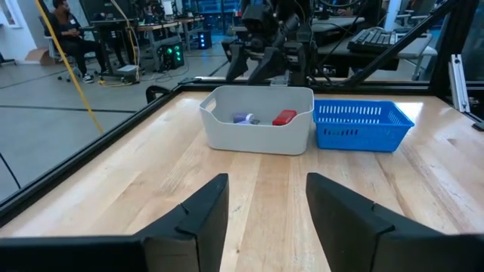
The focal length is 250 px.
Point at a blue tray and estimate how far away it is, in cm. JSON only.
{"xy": [360, 125], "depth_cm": 38.5}
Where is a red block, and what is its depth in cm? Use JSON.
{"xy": [284, 115], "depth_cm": 44.5}
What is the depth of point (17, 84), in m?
4.310
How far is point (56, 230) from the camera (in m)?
0.294
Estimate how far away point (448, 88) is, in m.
0.614
